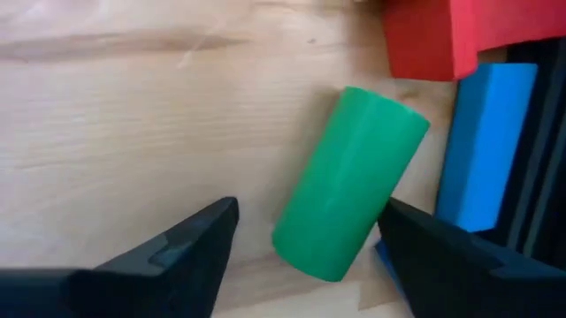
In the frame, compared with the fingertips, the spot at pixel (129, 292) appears lower.
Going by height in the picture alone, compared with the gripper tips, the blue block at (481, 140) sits higher.
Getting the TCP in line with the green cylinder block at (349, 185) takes 0.9 centimetres to the right and 1.9 centimetres up.
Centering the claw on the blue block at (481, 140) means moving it 6.4 centimetres to the right and 2.4 centimetres up.
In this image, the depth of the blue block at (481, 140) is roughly 10.6 centimetres.
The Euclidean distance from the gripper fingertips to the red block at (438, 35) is 6.9 centimetres.
